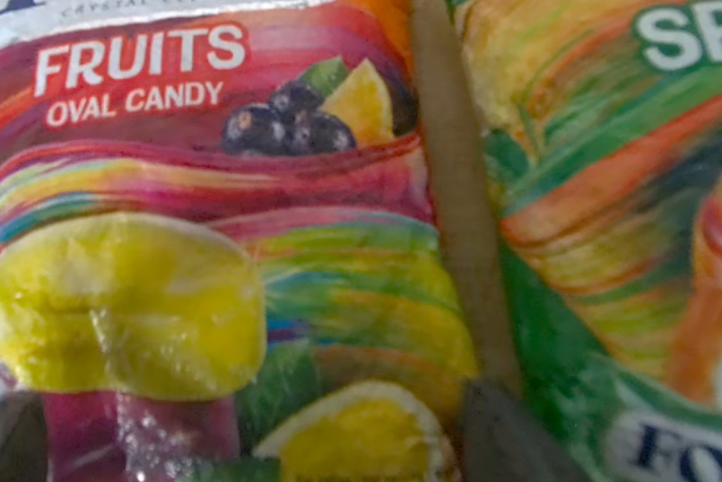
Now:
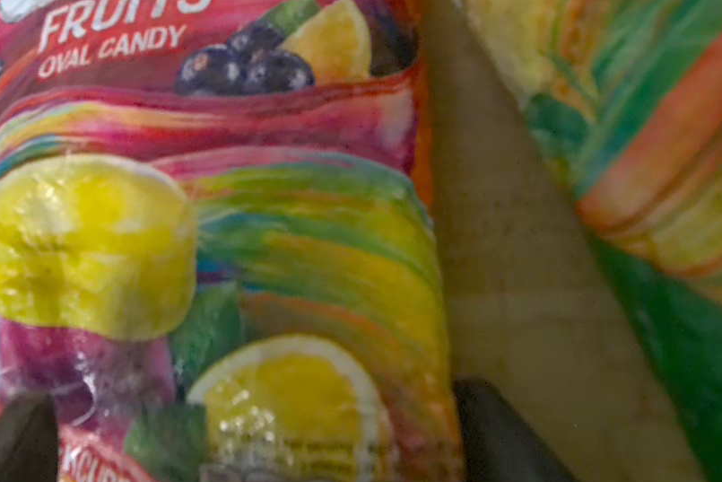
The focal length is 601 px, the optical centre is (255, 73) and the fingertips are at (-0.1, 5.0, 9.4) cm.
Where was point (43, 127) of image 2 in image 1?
[70, 184]
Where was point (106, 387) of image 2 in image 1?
[146, 447]
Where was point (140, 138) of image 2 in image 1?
[189, 198]
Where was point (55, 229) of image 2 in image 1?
[84, 291]
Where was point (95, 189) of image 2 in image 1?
[136, 250]
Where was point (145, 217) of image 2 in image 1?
[203, 279]
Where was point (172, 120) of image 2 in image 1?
[224, 181]
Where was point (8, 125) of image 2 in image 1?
[15, 177]
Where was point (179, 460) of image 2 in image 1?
out of view
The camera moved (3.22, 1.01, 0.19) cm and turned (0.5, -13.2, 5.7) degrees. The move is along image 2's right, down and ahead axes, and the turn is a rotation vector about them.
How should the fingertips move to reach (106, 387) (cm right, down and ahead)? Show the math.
Match in image 1: (146, 447)
Lens distortion: small
With the camera's turn undone = (146, 447) rotated by (-0.5, 13.2, -5.7) degrees = (323, 453)
Parallax in x = 323 - 106 = 217 px
Pixels from centre = 323 - 255 = 68 px
Depth = (focal length · move right - pixels from centre · move ahead) / parallax = (601 · 3.22 - 68 · 0.19) / 217 = (1935.22 - 12.92) / 217 = 1922.3 / 217 = 8.9 cm
Right of the camera ≈ -2.2 cm
Down from the camera ≈ 4.3 cm
From the fingertips = (right, down, depth) - fingertips = (-2.2, 4.3, 8.9) - (-0.1, 5.0, 9.4) = (-2.1, -0.7, -0.5) cm
Between the fingers? maybe
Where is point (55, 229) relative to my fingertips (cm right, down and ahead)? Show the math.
Match in image 1: (84, 291)
Lens distortion: small
With the camera's turn undone = (84, 291) rotated by (-0.5, 13.2, -5.7) degrees = (248, 298)
Parallax in x = 248 - 55 = 193 px
Pixels from centre = 248 - 255 = -7 px
Depth = (focal length · move right - pixels from centre · move ahead) / parallax = (601 · 3.22 - (-7) · 0.19) / 193 = (1935.22 - (-1.33)) / 193 = 1936.55 / 193 = 10.0 cm
Right of the camera ≈ -3.4 cm
Down from the camera ≈ 2.4 cm
From the fingertips = (right, down, depth) - fingertips = (-3.4, 2.4, 10.0) - (-0.1, 5.0, 9.4) = (-3.3, -2.6, 0.6) cm
Between the fingers? no
